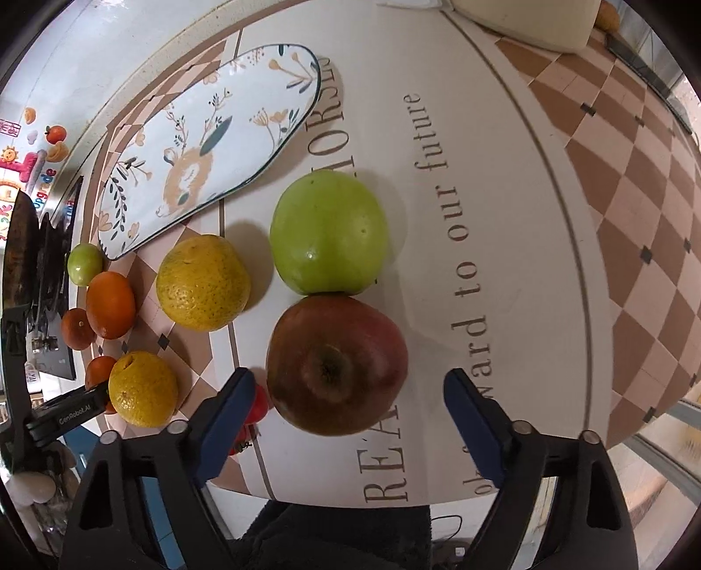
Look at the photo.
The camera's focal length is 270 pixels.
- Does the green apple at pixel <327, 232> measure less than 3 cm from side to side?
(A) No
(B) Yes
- (A)
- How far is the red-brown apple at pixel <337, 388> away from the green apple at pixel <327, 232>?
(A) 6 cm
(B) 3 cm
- (A)
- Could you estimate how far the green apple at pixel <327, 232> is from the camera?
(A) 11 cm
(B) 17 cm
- (A)
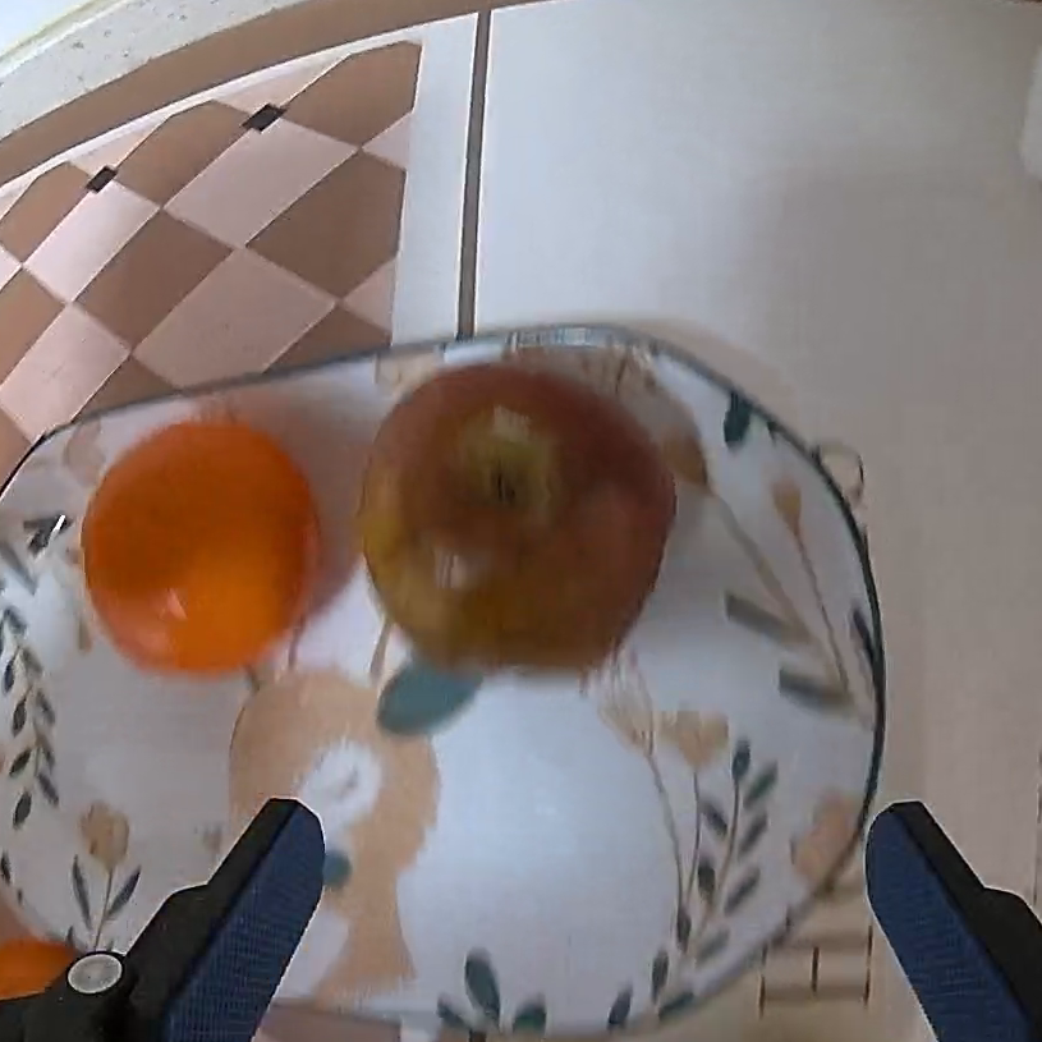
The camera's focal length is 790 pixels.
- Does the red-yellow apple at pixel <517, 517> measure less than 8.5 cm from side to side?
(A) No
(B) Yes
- (B)
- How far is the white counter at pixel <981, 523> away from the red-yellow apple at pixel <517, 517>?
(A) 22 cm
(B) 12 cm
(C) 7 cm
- (B)
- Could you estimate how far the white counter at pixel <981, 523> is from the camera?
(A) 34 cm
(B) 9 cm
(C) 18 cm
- (C)
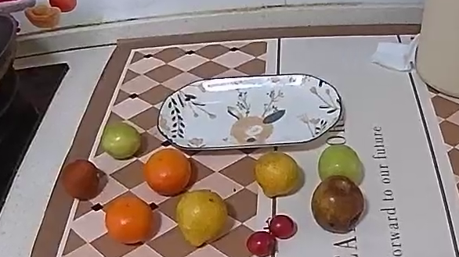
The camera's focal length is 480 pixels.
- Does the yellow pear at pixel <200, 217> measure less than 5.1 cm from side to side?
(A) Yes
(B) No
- (B)
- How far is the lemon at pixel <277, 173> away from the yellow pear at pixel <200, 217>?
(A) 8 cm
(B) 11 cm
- (B)
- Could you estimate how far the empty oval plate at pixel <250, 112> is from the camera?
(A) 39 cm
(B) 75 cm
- (B)
